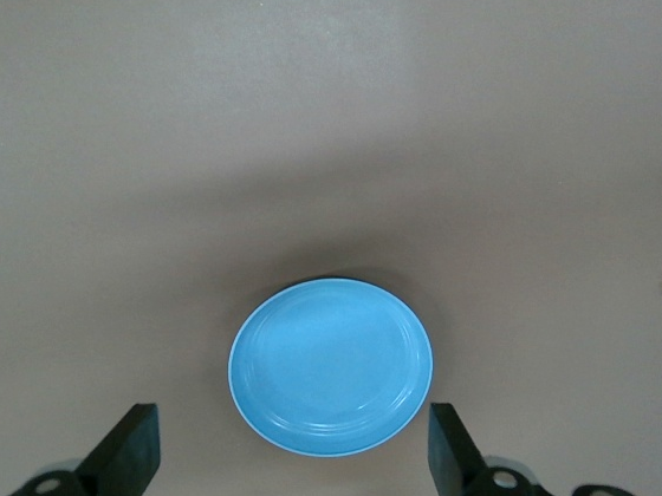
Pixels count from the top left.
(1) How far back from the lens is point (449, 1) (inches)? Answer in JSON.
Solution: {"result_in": 14.7}
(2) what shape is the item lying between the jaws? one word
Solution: Round
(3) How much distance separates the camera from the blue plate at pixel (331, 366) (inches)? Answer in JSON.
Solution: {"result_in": 18.3}
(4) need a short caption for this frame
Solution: Blue plate on a plain grey surface
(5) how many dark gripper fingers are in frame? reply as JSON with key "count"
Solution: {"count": 2}
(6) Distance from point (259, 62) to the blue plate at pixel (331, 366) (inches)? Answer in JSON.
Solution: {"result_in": 11.6}
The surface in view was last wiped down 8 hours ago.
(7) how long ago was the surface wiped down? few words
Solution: 8 hours ago
